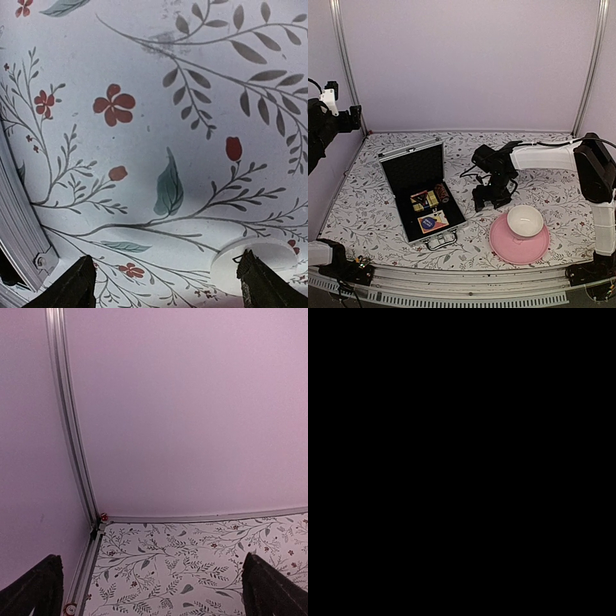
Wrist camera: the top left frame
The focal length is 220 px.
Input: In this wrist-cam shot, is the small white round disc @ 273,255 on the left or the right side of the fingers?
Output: Right for the small white round disc @ 273,255.
